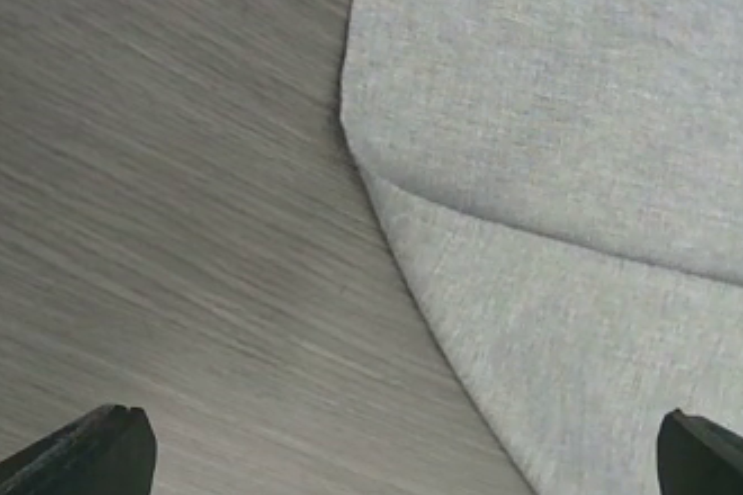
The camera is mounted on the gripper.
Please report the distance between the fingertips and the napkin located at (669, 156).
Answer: around 0.271 m
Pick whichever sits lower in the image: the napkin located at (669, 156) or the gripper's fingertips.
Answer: the gripper's fingertips
